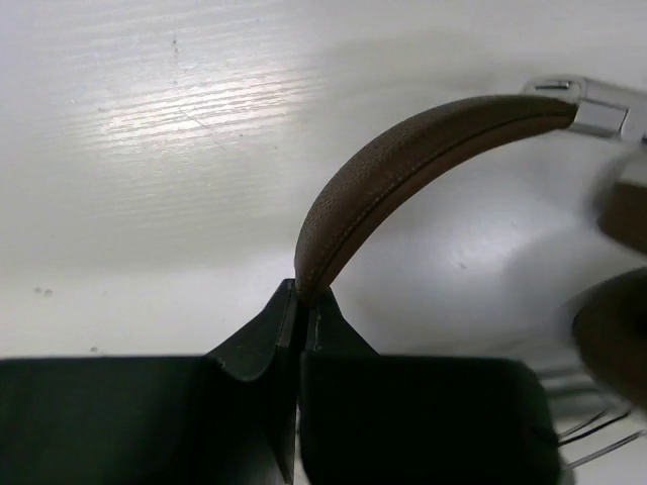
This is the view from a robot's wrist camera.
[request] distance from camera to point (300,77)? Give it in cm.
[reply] It's 17.3 centimetres away.
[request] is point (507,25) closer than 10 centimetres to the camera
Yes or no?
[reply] no
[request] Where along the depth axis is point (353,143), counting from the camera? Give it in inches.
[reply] Approximately 7.1 inches.
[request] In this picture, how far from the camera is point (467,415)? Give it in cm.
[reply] About 3.1 centimetres.
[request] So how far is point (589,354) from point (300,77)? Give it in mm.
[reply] The distance is about 182 millimetres.
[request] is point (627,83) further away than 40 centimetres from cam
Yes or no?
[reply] no
